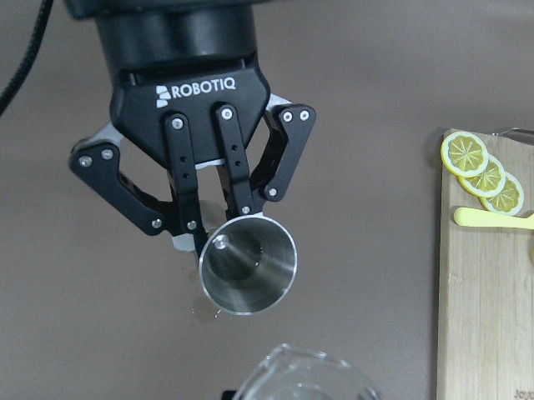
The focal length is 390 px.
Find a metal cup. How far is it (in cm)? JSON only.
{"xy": [247, 262], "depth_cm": 21.7}
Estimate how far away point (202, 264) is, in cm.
18.2
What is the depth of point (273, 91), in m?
0.476
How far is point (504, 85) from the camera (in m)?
0.522
